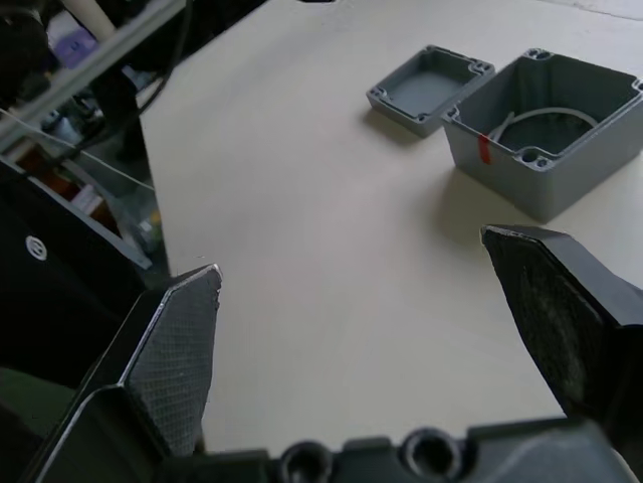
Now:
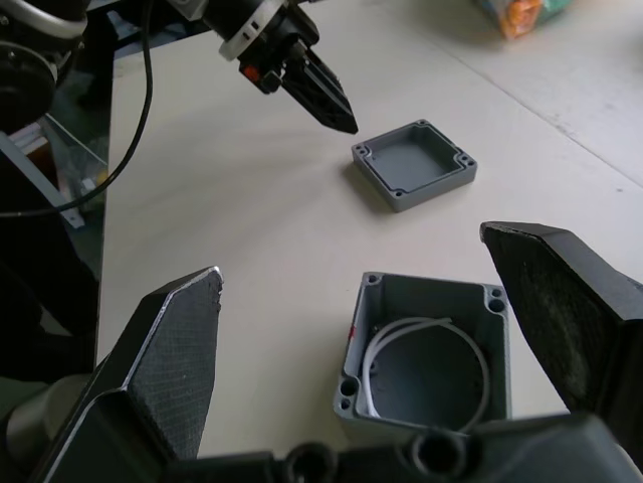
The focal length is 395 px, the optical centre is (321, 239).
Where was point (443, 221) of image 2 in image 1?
hidden
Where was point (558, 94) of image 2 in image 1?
out of view
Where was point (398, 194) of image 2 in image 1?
[421, 119]
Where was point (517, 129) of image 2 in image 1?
[529, 22]
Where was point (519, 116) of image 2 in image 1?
[528, 9]
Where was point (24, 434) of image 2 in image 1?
hidden
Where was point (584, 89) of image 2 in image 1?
out of view
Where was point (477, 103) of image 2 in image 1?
[481, 12]
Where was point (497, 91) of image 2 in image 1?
out of view
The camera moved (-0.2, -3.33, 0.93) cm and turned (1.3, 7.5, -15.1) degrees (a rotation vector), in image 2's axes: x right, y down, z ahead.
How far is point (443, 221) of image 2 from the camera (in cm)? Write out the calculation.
Match in image 1: hidden, so can't triangulate
Depth by eye ≈ 29.5 cm
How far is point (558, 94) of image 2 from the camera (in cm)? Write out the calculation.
Match in image 1: out of view, so can't triangulate
Depth by eye ≈ 38.7 cm
